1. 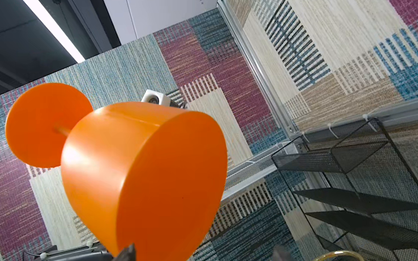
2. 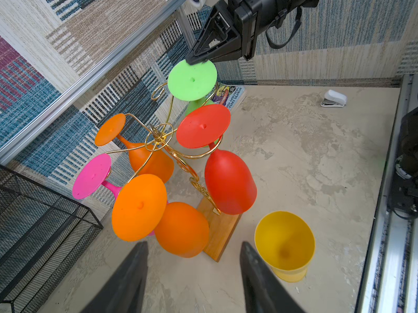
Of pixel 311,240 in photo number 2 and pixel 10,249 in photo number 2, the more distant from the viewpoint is pixel 10,249 in photo number 2.
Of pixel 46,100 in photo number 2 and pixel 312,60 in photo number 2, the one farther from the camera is pixel 312,60 in photo number 2.
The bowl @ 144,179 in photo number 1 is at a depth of 11.1 cm.
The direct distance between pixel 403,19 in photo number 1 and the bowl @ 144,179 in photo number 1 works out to 51.0 cm.
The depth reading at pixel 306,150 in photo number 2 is 53.9 cm.
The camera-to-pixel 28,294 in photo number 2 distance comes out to 51.4 cm.
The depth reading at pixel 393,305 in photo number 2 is 33.7 cm.
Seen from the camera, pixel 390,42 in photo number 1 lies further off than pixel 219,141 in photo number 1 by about 31.0 cm.
